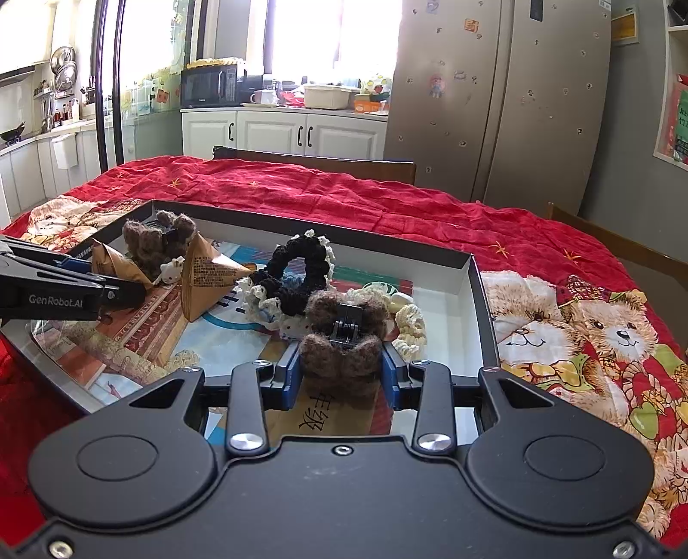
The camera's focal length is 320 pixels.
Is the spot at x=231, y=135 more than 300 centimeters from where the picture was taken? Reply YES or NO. NO
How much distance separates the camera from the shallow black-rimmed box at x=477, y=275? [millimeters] Estimated at 221 millimeters.
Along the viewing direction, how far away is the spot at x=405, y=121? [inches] Depth: 45.6 inches.
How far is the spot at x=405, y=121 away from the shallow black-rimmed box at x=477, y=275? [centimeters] My estimate is 112.2 centimeters.
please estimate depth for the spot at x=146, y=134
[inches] Depth: 66.3 inches.
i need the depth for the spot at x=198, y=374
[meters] It's about 0.081 meters away.
